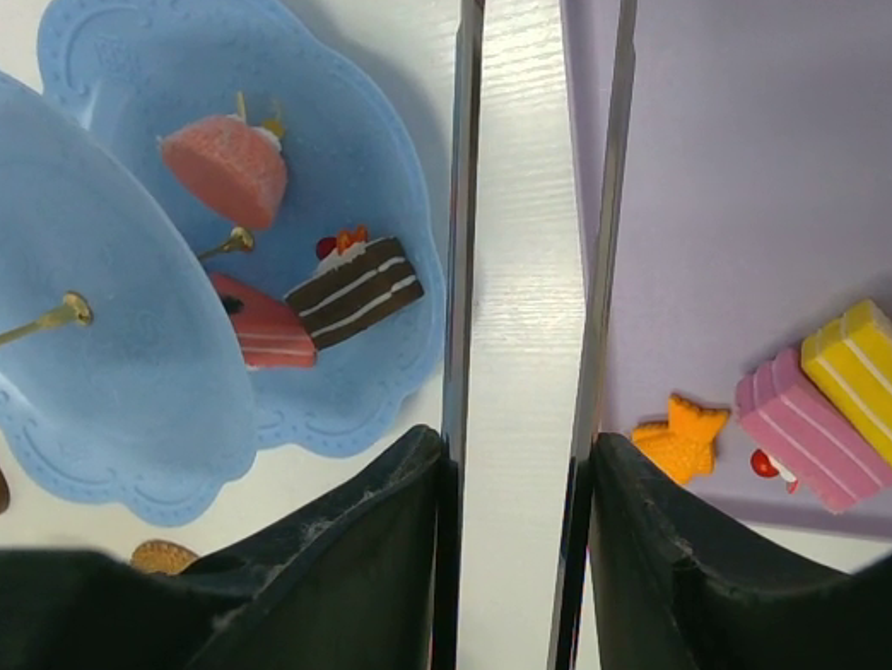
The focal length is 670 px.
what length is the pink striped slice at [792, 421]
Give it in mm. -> 69 mm
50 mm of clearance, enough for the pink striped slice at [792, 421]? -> Yep
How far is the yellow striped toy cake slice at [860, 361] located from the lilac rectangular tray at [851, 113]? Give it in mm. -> 91 mm
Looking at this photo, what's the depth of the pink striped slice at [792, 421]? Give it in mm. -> 269 mm
